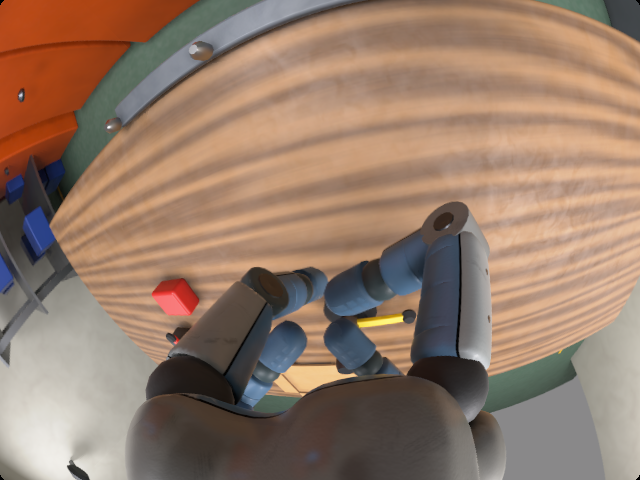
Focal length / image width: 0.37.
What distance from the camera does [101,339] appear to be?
2.021m

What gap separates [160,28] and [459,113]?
150.1 centimetres

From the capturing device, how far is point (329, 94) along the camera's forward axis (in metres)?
0.235

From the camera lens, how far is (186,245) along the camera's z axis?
38.8cm

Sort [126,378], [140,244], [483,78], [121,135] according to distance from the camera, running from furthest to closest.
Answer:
[126,378] → [140,244] → [121,135] → [483,78]

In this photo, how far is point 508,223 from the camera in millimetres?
279

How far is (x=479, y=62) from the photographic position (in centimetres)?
17.9

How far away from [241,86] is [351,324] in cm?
28.2

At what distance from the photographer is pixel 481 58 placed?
0.175 meters

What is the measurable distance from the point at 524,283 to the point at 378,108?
404mm

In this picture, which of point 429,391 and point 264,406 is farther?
point 264,406

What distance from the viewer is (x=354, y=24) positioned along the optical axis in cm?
18.5

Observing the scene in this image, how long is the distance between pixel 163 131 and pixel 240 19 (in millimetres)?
195

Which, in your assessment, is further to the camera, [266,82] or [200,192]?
[200,192]

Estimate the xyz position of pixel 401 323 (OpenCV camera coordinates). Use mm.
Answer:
(154, 158, 417)

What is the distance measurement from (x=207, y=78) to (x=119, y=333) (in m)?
3.701

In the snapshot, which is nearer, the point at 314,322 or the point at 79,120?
the point at 314,322

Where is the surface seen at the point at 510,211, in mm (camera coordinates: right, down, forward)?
(276, -41, 269)

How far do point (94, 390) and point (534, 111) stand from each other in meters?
4.049

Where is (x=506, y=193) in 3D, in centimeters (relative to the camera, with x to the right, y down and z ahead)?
(25.8, -6.4, 25.7)

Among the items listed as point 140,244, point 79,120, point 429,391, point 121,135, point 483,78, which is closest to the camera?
point 429,391

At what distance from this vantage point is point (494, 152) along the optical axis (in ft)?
0.766

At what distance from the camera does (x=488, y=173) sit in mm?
250
